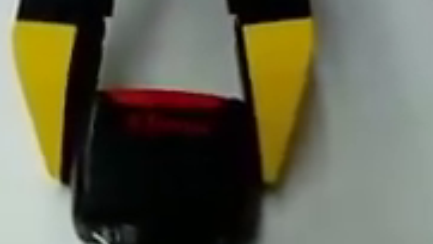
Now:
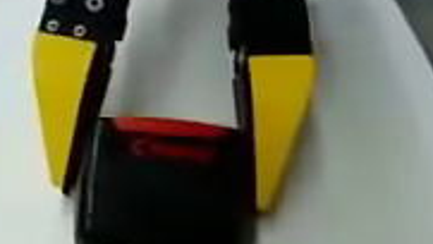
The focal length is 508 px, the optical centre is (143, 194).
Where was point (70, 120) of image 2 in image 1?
[59, 107]
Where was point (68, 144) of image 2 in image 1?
[59, 132]
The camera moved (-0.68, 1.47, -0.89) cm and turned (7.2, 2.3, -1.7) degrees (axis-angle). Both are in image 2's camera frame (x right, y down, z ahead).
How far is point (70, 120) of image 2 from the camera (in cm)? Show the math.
In image 1: (59, 107)
Lens distortion: small
Without the rotation = (59, 107) rotated by (-7.2, -2.3, 1.7) degrees = (41, 169)
Parallax in y = 169 − 120 = 49 px
Pixels from centre = 169 − 194 = -25 px
Depth = (focal length × move down − pixels from centre × move ahead) ÷ parallax = (508 × 1.47 − (-25) × (-0.89)) ÷ 49 = (746.76 − 22.25) ÷ 49 = 724.51 ÷ 49 = 14.8 cm
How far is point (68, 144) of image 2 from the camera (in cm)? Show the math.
In image 1: (59, 132)
Lens distortion: small
Without the rotation = (59, 132) rotated by (-7.2, -2.3, 1.7) degrees = (40, 193)
Parallax in y = 193 − 144 = 49 px
Pixels from centre = 193 − 194 = -1 px
Depth = (focal length × move down − pixels from centre × move ahead) ÷ parallax = (508 × 1.47 − (-1) × (-0.89)) ÷ 49 = (746.76 − 0.89) ÷ 49 = 745.87 ÷ 49 = 15.2 cm
